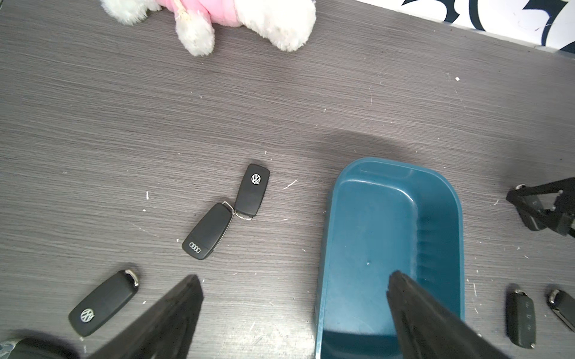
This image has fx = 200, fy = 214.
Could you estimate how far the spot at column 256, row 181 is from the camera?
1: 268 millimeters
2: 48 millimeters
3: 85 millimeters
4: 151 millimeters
1
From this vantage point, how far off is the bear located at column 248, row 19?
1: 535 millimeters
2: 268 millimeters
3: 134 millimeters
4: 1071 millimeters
2
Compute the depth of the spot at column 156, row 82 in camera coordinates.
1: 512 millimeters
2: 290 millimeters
2
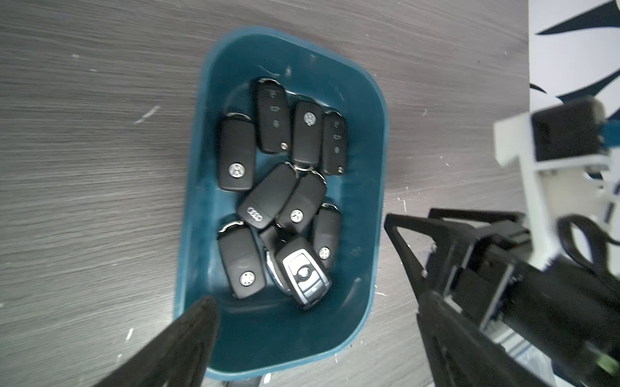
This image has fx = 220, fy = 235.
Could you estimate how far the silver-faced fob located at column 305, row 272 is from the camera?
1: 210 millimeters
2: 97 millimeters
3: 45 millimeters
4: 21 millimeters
1
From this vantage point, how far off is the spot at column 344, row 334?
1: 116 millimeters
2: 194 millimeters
2
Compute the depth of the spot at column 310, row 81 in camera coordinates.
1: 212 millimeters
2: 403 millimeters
1
